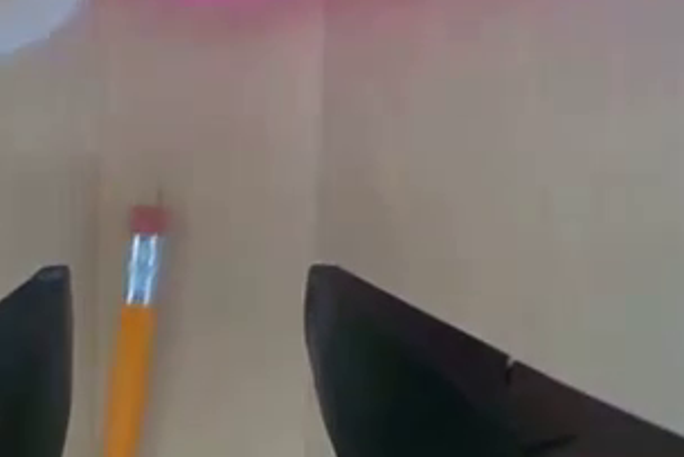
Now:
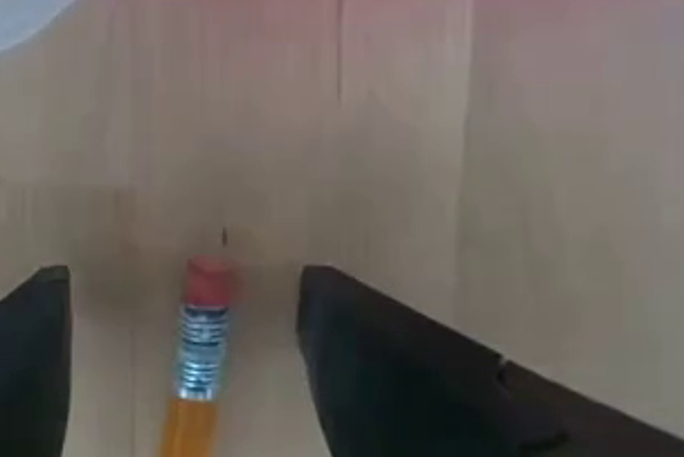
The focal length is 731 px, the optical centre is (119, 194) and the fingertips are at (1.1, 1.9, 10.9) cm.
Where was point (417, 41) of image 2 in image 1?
[287, 64]
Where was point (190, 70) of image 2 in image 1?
[137, 82]
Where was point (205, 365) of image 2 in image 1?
[144, 277]
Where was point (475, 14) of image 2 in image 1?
[324, 47]
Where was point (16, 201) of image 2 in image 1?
[18, 166]
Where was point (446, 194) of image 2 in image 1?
[308, 167]
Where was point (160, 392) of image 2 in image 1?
[114, 299]
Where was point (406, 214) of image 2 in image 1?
[281, 179]
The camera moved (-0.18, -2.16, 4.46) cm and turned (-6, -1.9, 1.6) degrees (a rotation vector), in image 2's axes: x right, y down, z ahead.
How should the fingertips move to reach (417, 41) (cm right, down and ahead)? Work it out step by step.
In image 1: (287, 64)
Lens distortion: small
With the camera's turn undone = (287, 64) rotated by (6, 1.9, -1.6) degrees = (312, -23)
Disparity in x = 312 − 417 = -105 px
Pixels from centre = 312 − 119 = 193 px
Depth = (focal length × move right − pixels from centre × move ahead) ÷ disparity = (731 × (-0.18) − 193 × 4.46) ÷ (-105) = (-131.58 − 860.78) ÷ (-105) = -992.36 ÷ (-105) = 9.5 cm
Right of the camera = (x − centre x) × depth ÷ focal length = (417 − 119) × 9.5 ÷ 731 = 3.9 cm
Down from the camera = (y − centre y) × depth ÷ focal length = (41 − 194) × 9.5 ÷ 731 = -2.0 cm
From the fingertips = (right, down, depth) − fingertips = (3.9, -2.0, 9.5) − (1.1, 1.9, 10.9) = (2.8, -3.9, -1.4) cm
Between the fingers? no
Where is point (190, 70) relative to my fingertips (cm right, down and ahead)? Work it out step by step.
In image 1: (137, 82)
Lens distortion: small
With the camera's turn undone = (137, 82) rotated by (6, 1.9, -1.6) degrees = (158, 1)
Disparity in y = 1 − 70 = -69 px
Pixels from centre = 1 − 194 = -193 px
Depth = (focal length × move down − pixels from centre × move ahead) ÷ disparity = (731 × (-2.16) − (-193) × 4.46) ÷ (-69) = (-1578.96 − (-860.78)) ÷ (-69) = -718.18 ÷ (-69) = 10.4 cm
Right of the camera = (x − centre x) × depth ÷ focal length = (190 − 119) × 10.4 ÷ 731 = 1.0 cm
Down from the camera = (y − centre y) × depth ÷ focal length = (70 − 194) × 10.4 ÷ 731 = -1.8 cm
From the fingertips = (right, down, depth) − fingertips = (1.0, -1.8, 10.4) − (1.1, 1.9, 10.9) = (-0.1, -3.7, -0.5) cm
Between the fingers? no
